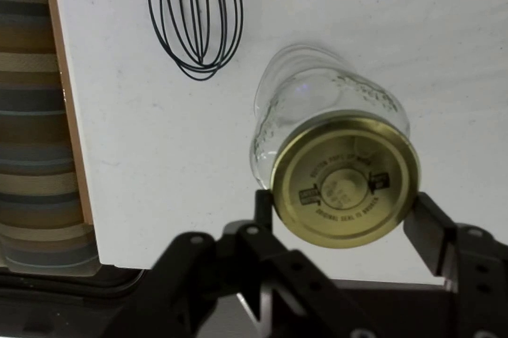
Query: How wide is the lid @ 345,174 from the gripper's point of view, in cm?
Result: Roughly 6.4 cm.
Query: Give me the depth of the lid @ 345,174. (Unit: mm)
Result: Roughly 149 mm.
